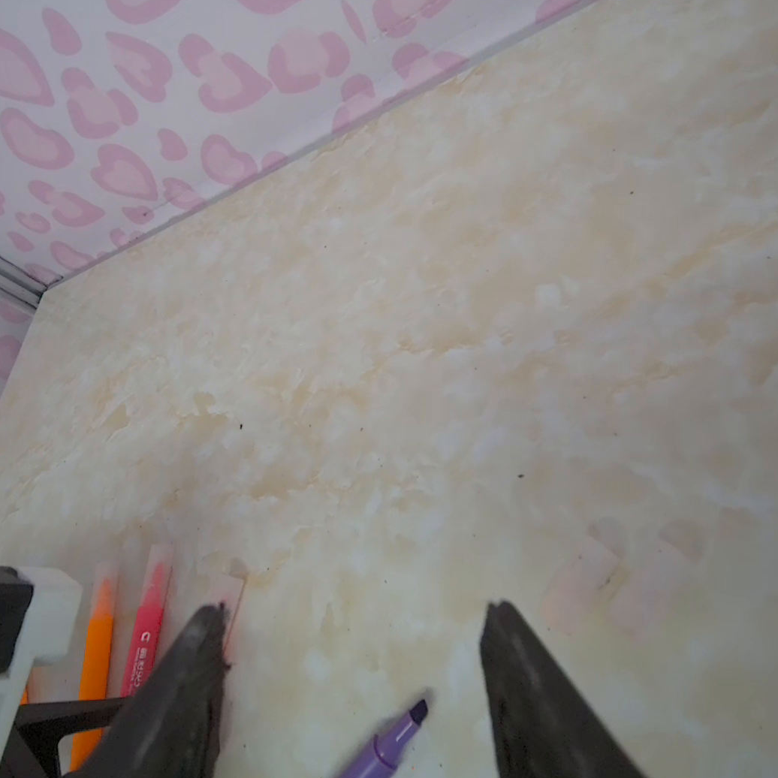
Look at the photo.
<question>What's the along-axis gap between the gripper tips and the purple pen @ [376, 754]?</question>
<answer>5.6 cm.</answer>
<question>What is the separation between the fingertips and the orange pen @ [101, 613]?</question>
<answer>32.5 cm.</answer>
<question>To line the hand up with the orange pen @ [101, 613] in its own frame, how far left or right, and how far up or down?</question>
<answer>16.7 cm to the left / 22.0 cm down.</answer>
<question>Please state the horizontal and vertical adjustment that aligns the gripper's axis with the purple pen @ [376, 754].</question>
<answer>1.3 cm to the right / 15.3 cm down.</answer>
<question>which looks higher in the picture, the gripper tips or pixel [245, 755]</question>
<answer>The gripper tips.</answer>
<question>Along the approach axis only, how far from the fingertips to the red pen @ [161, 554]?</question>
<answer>18.7 cm.</answer>
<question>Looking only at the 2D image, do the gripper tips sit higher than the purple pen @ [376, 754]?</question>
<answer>Yes.</answer>
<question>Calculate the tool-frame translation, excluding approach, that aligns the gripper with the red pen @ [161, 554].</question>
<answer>12.6 cm to the left / 18.7 cm down.</answer>
